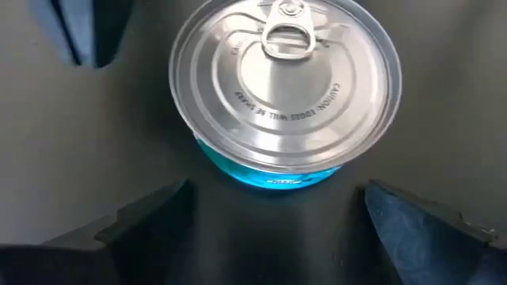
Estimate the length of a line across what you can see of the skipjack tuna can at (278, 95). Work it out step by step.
Physical span: about 7.5 cm
Endpoints: (172, 95), (400, 95)
Span in the image = 400 - 172 = 228 px
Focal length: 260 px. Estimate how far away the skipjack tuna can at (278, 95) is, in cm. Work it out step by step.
Distance = focal length * physical span / span in the image = 260 * 7.5 / 228 = 8.6 cm
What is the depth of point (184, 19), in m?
0.130
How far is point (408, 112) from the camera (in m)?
0.114
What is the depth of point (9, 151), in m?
0.105
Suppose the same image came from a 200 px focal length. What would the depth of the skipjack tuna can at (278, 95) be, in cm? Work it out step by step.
Distance = focal length * physical span / span in the image = 200 * 7.5 / 228 = 6.6 cm
